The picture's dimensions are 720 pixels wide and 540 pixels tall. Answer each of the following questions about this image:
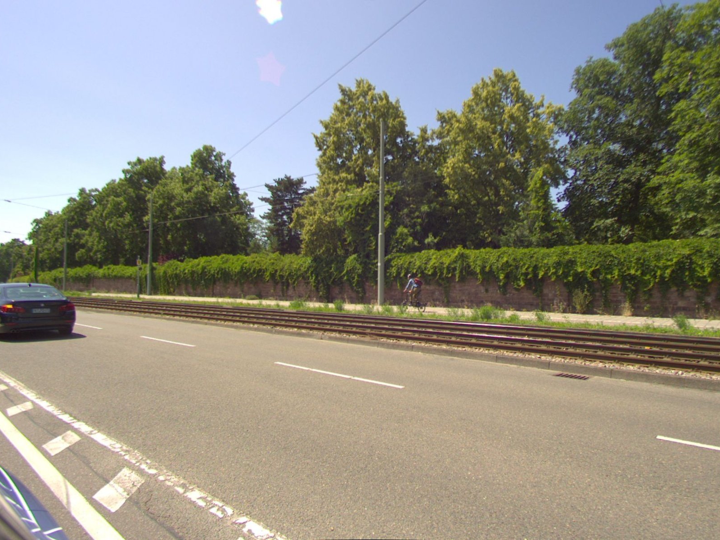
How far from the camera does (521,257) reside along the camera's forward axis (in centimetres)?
2061

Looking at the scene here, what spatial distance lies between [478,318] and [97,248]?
6199cm

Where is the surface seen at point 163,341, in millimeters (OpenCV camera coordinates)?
(-4688, 1656, 10848)

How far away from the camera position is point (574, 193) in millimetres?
27218

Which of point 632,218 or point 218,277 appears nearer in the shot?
point 632,218

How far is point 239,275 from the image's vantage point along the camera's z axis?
3593 cm

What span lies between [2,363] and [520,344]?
991cm

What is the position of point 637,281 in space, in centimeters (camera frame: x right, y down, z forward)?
(1107, 47, 1760)

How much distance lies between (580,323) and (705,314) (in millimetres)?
5896

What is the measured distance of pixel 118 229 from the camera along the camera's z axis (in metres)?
54.2

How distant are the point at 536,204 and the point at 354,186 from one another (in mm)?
11462

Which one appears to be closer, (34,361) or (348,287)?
(34,361)

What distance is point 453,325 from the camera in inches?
609

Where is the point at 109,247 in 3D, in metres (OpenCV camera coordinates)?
(-34.10, -2.96, 62.22)

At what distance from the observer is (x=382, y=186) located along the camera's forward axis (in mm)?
26135

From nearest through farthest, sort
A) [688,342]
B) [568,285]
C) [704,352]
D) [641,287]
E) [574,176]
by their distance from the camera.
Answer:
[704,352], [688,342], [641,287], [568,285], [574,176]

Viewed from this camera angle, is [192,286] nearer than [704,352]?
No

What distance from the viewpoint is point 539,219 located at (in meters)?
22.0

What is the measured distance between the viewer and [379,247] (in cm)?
2597

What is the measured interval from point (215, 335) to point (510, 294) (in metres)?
14.4

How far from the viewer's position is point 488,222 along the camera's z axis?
2963 cm

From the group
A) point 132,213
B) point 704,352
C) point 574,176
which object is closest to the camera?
point 704,352

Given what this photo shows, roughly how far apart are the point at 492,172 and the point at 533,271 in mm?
10090
